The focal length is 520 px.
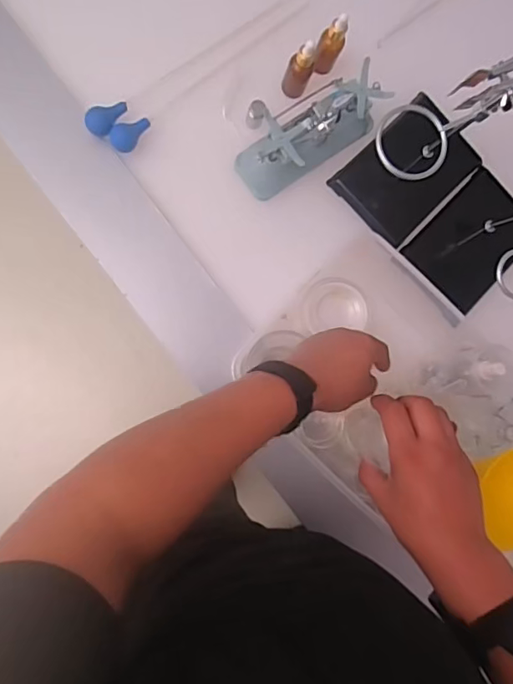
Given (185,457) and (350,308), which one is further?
(350,308)

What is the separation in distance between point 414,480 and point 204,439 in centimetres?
19.8

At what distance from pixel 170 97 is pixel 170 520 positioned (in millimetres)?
541

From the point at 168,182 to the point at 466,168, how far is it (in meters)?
0.42

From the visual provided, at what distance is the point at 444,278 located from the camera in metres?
0.84

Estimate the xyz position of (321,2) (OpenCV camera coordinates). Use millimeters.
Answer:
(93, -487, 745)

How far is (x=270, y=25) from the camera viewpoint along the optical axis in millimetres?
713

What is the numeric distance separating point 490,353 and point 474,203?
10.82 inches

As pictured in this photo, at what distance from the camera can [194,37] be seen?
737 mm

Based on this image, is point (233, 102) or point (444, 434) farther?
point (233, 102)

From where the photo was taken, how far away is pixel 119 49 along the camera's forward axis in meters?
0.71

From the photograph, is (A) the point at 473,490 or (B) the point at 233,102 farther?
(B) the point at 233,102

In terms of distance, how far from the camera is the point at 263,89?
2.306ft

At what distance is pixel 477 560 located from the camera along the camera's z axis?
42.7 centimetres

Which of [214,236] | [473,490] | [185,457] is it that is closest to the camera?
[185,457]

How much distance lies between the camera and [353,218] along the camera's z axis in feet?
2.27

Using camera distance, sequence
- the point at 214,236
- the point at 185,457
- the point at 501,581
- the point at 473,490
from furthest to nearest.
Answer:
the point at 214,236 → the point at 473,490 → the point at 501,581 → the point at 185,457

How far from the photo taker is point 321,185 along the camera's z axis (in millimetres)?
697

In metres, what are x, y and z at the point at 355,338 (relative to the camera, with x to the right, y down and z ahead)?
(0.103, -0.004, 0.543)

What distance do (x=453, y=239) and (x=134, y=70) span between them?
52.9 cm

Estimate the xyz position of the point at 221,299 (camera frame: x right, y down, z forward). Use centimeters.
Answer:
(-4.4, -5.4, 66.3)

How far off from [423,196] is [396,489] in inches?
19.89

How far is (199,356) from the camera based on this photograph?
25.90 inches
